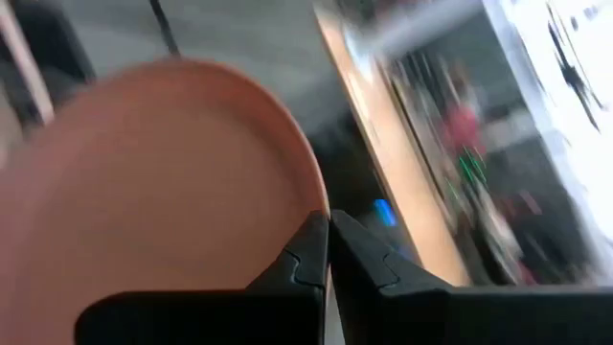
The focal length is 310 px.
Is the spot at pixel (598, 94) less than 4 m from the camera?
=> yes
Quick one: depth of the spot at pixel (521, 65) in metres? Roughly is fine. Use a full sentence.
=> The spot at pixel (521, 65) is at a depth of 2.4 m.
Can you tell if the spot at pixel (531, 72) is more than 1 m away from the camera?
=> yes
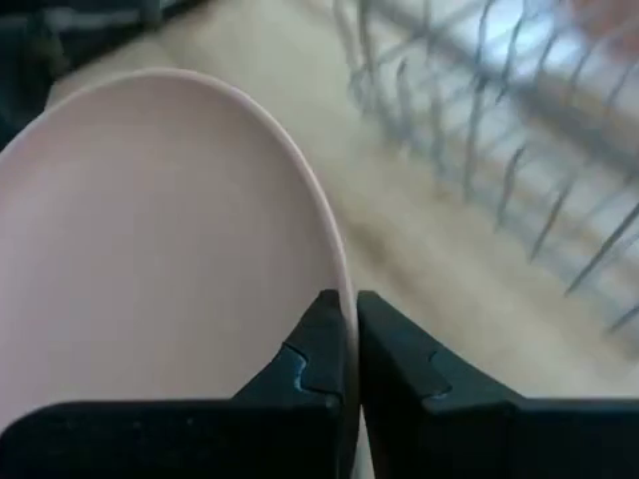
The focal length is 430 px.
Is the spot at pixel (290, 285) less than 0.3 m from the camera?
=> yes
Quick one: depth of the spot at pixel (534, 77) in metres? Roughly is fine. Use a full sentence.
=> The spot at pixel (534, 77) is at a depth of 0.4 m.
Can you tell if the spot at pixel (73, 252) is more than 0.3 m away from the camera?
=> no
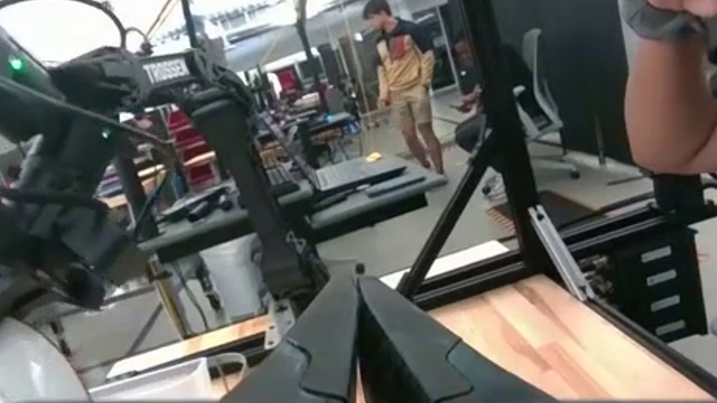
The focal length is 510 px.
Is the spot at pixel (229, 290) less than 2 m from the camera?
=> no
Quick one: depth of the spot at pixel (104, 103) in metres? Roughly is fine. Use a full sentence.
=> The spot at pixel (104, 103) is at a depth of 0.4 m.
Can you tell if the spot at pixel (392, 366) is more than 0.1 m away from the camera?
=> no
